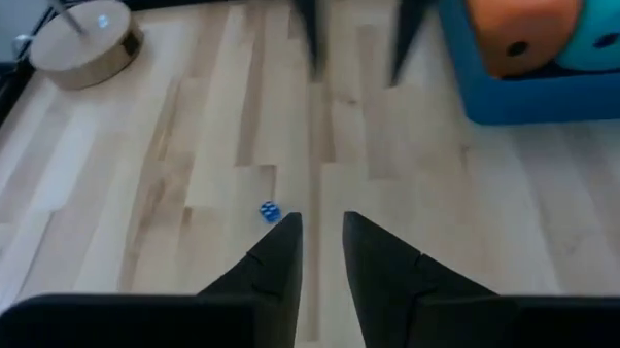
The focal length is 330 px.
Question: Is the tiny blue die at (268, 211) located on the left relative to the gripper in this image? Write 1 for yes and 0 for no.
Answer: 1

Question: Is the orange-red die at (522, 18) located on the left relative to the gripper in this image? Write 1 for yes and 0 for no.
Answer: 0

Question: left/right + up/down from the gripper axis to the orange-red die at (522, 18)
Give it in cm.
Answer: Move 18.6 cm to the right and 7.8 cm up.

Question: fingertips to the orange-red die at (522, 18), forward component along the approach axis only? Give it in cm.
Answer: Estimated 21.4 cm.

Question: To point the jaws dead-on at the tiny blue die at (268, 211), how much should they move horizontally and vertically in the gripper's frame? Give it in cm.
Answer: The alignment correction needed for the tiny blue die at (268, 211) in the tool frame is 3.3 cm to the left and 8.5 cm down.

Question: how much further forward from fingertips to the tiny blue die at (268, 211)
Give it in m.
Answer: Roughly 0.171 m.

